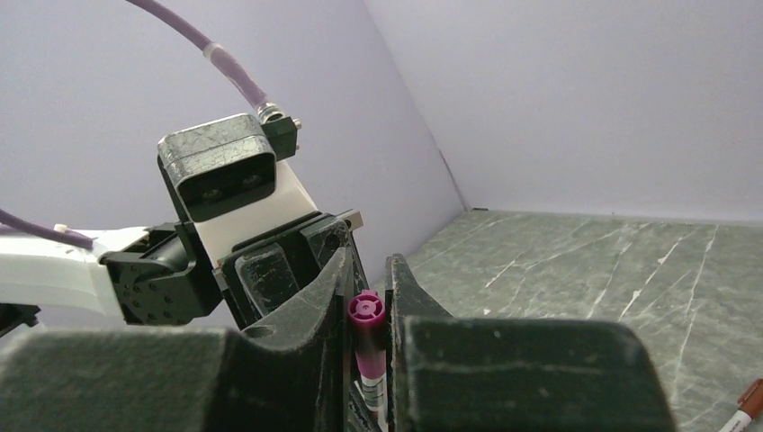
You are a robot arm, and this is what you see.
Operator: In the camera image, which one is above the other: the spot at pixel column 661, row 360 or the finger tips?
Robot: the finger tips
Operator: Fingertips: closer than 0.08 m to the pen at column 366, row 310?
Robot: yes
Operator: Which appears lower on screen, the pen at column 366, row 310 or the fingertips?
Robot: the pen at column 366, row 310
